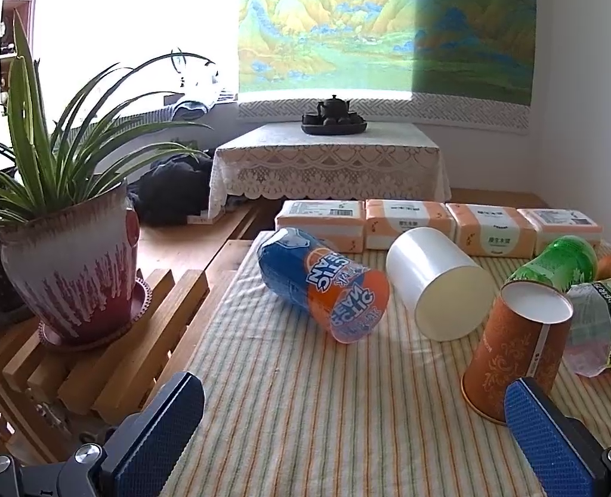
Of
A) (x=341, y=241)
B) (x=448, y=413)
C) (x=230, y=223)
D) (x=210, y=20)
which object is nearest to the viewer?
(x=448, y=413)

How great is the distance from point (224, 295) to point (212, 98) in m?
1.670

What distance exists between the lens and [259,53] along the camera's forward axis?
5.319 feet

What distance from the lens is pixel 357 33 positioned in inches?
59.60

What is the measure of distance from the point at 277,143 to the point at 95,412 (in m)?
1.001

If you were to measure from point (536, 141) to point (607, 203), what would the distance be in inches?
26.25

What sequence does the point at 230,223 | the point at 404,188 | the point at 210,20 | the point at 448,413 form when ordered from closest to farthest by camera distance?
1. the point at 448,413
2. the point at 404,188
3. the point at 230,223
4. the point at 210,20

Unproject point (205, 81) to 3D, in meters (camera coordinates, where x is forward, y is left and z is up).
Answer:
(2.337, 0.732, 1.169)

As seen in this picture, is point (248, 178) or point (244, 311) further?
point (248, 178)

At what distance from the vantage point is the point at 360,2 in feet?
4.724

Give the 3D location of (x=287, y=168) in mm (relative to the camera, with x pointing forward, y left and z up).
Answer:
(1136, 60, 252)

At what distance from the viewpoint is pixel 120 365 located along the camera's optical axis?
316mm

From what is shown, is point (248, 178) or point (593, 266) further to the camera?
point (248, 178)

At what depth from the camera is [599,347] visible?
0.670ft

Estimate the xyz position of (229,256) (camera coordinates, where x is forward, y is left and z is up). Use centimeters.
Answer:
(114.7, 24.2, -2.4)

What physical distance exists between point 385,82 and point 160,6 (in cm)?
154.1

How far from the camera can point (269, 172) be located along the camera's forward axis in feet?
3.773

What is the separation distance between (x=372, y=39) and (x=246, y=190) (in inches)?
38.98

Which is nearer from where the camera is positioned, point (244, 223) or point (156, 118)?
point (244, 223)

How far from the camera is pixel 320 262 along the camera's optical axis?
307 mm

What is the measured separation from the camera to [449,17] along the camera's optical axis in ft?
4.597

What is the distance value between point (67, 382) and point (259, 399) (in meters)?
0.211

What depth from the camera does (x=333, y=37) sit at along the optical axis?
1.540 m
